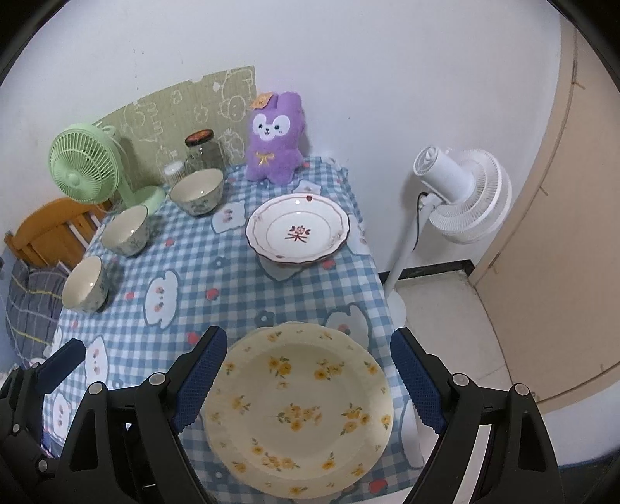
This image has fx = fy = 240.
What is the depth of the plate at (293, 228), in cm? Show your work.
Real span ≈ 17.7 cm
Edge pixels: (246, 230), (349, 227)
Span in pixels = √((349 − 246)² + (230 − 227)²) = 103 px
Distance from the camera = focal length × real span ÷ span in pixels = 240 × 17.7 ÷ 103 = 41.2 cm
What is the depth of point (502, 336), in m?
0.91
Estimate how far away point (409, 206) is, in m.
0.81
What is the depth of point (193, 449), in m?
0.21
